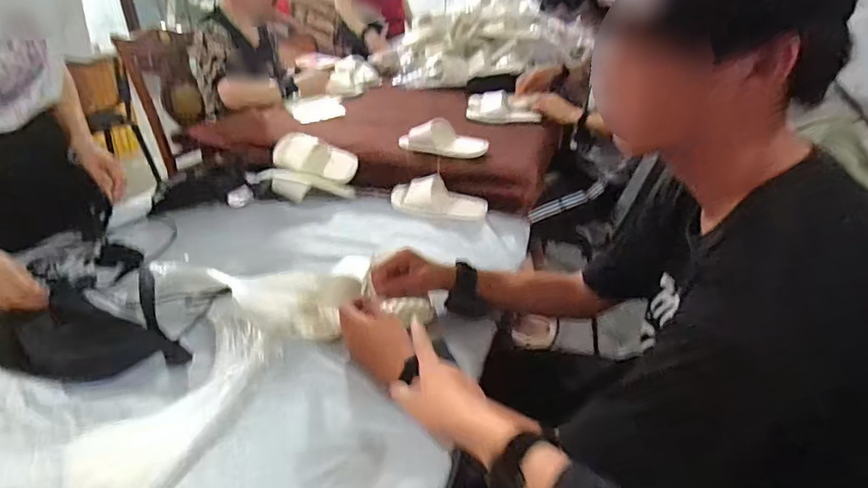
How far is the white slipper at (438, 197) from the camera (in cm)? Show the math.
Opposite edges: (390, 195), (486, 201)
True size across the line of sight ≈ 22.8 cm
Apparent size = √((486 − 390)² + (201 − 195)²) = 96 px
Focal length ≈ 500 px
Depth = focal length × true size ÷ apparent size = 500 × 22.8 ÷ 96 = 118.8 cm
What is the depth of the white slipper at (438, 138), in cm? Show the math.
Opposite edges: (401, 136), (488, 151)
True size across the line of sight ≈ 22.0 cm
Apparent size = √((488 − 401)² + (151 − 136)²) = 88 px
Depth = focal length × true size ÷ apparent size = 500 × 22.0 ÷ 88 = 125.0 cm
